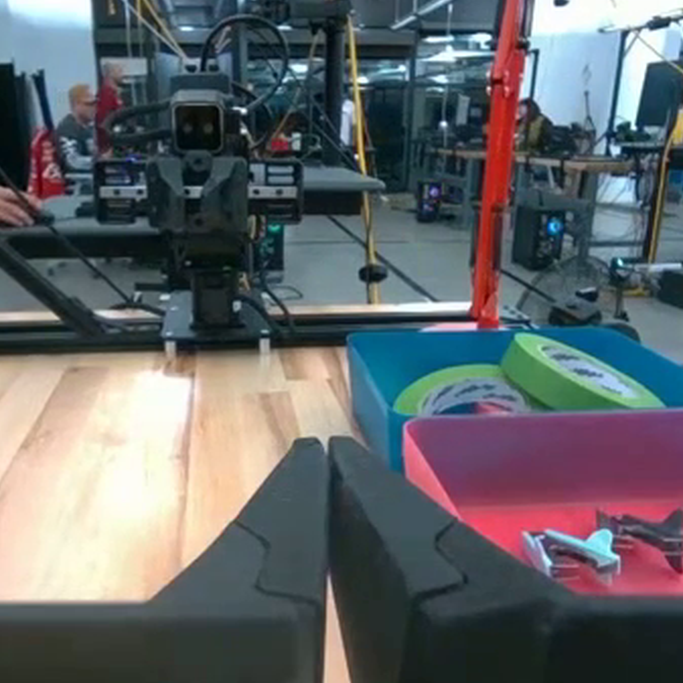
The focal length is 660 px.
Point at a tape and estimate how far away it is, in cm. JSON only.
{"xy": [459, 390], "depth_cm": 54.5}
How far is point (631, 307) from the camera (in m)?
4.12
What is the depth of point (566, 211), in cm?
492.3
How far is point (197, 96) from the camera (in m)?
0.57
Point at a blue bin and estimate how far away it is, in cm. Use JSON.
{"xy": [396, 357], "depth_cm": 59.6}
